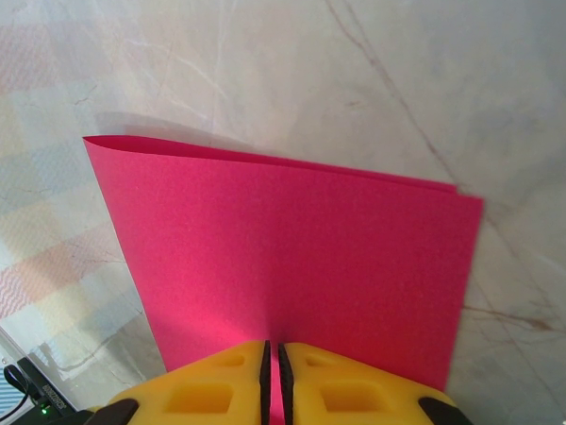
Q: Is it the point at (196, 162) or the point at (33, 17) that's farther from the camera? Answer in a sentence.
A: The point at (33, 17), it's more distant.
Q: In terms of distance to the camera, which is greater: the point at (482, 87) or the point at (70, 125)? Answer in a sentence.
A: The farther one is the point at (70, 125).
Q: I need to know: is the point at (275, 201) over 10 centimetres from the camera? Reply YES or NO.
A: NO
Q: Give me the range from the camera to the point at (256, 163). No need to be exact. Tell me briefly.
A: 7 centimetres or so.
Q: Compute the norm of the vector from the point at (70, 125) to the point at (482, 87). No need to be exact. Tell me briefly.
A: Close to 11 centimetres.
